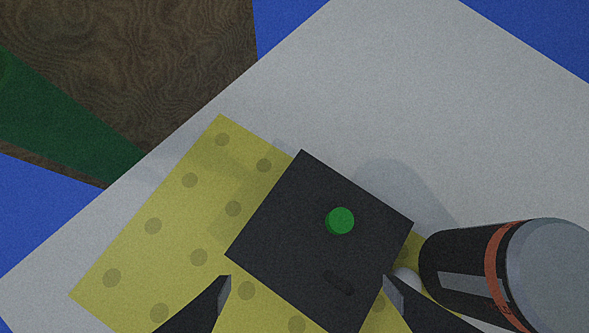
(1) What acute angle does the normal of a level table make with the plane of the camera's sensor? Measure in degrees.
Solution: 72°
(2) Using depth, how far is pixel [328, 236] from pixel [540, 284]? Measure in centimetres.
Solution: 13.3 cm
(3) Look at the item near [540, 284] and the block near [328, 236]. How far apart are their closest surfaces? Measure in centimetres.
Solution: 2.8 cm
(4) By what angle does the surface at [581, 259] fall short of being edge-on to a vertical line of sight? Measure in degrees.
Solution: 90°
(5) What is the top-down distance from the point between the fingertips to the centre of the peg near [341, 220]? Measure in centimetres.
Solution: 5.3 cm
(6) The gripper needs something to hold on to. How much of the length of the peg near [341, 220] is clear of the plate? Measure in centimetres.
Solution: 1.6 cm
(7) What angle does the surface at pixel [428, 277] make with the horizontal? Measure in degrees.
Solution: 90°
